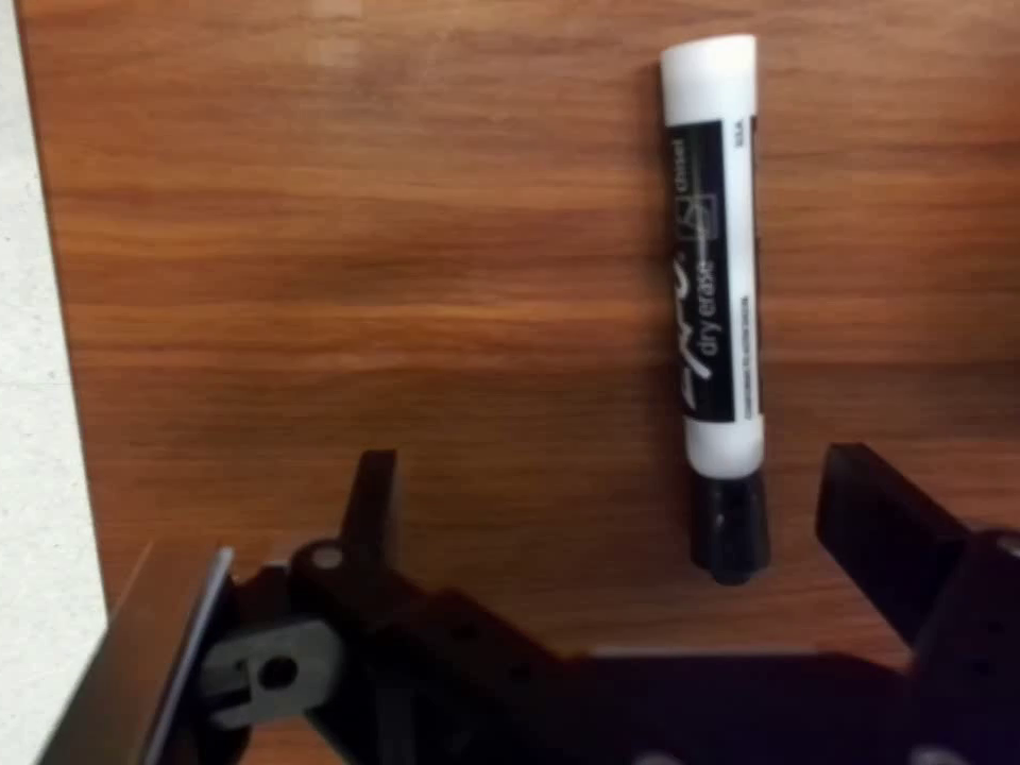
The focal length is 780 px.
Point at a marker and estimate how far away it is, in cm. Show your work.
Location: (718, 308)
Opposite edges: (675, 311), (758, 309)
Apparent size = √((758 − 675)² + (311 − 309)²) = 83 px
Physical size ≈ 1.6 cm
Distance = focal length × physical size / apparent size = 780 × 1.6 / 83 = 15.0 cm
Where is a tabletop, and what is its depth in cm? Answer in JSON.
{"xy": [436, 265], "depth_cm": 17.5}
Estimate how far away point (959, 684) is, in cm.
8.0
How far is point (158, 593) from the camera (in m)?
0.103
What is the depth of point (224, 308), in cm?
17.9
